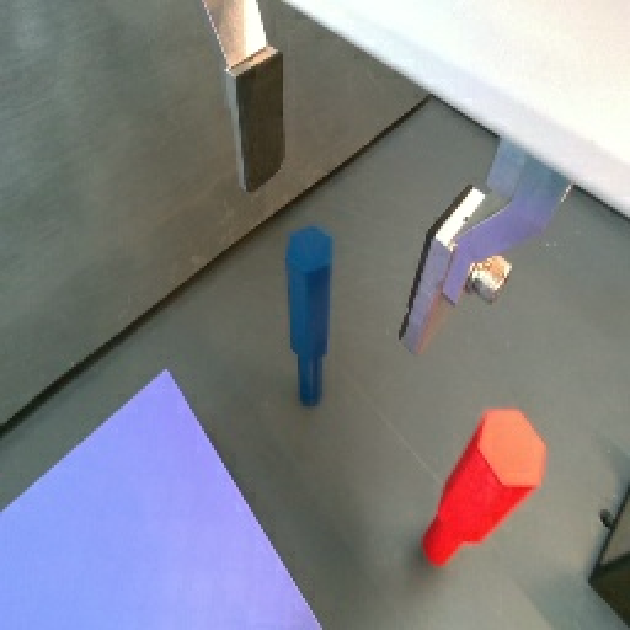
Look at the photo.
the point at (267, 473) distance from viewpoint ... 23 cm.
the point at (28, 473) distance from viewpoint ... 23 cm.
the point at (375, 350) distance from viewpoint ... 27 cm.
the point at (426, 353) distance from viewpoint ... 27 cm.
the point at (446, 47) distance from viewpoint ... 7 cm.
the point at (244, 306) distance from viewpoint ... 29 cm.
